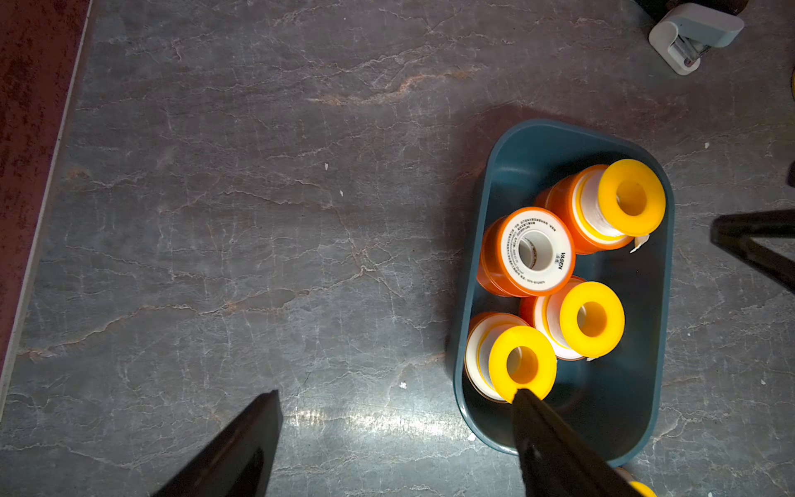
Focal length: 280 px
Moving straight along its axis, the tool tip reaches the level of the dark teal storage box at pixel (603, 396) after 10.6 cm.
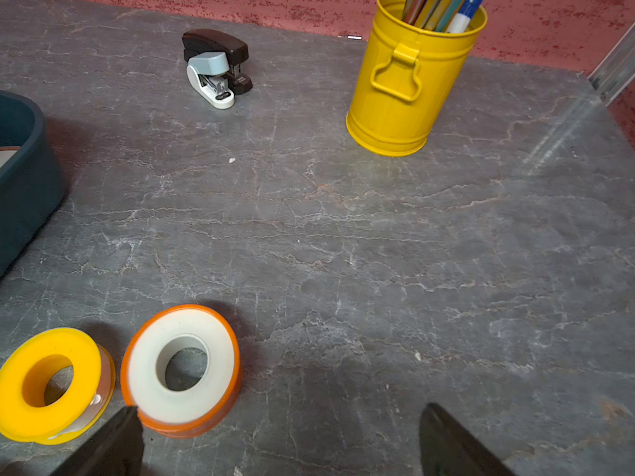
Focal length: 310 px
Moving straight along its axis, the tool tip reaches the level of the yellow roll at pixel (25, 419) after 4.9 cm.
